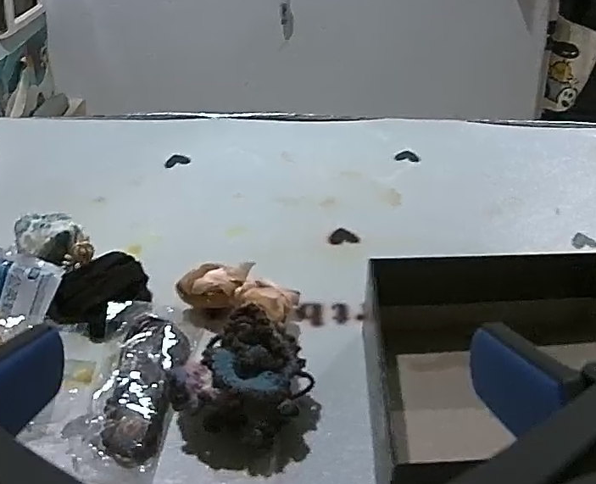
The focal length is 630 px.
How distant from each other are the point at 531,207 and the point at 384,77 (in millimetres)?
814

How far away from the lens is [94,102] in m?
1.42

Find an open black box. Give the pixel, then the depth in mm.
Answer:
[513,306], 456 mm

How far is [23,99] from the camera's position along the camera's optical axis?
1229mm

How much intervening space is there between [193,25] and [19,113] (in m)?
0.43

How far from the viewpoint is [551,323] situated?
1.482 ft

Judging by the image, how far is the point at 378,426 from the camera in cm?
37.4

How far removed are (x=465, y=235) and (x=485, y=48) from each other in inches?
34.74

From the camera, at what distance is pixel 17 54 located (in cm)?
116.7

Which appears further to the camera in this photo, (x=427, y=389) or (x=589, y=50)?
(x=589, y=50)

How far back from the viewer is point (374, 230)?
0.58 metres

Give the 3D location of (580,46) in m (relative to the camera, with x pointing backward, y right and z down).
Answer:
(-1.333, 0.673, -0.446)

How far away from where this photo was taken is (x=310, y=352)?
463 mm

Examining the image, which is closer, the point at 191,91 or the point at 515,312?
the point at 515,312

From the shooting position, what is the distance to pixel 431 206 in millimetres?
620

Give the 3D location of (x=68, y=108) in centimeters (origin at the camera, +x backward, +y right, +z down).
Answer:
(-137.7, -53.5, -30.5)

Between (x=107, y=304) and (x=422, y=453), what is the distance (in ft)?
0.85

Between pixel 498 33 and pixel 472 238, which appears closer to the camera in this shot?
pixel 472 238
